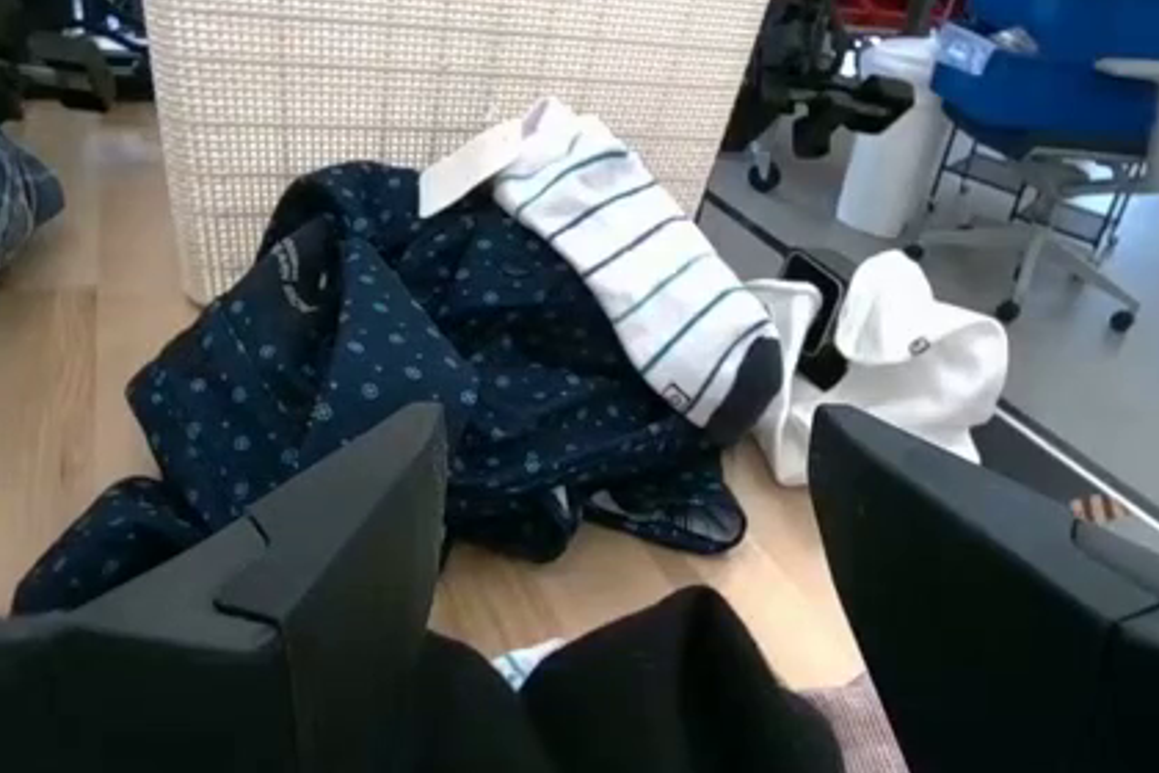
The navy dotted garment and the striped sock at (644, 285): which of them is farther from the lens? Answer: The striped sock
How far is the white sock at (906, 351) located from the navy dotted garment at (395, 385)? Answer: 25.1 cm
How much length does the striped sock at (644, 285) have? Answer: 15.5 cm
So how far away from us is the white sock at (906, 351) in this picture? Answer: 41.9 cm
